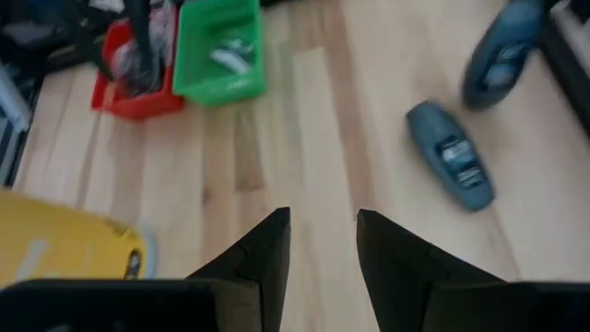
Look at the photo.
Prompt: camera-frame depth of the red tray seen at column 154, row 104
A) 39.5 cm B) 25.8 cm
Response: A)

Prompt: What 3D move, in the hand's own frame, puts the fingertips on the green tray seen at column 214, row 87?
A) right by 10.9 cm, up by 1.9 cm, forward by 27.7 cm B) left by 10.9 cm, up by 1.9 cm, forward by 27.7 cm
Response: B)

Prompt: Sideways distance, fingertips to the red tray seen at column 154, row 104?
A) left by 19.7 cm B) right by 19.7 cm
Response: A)

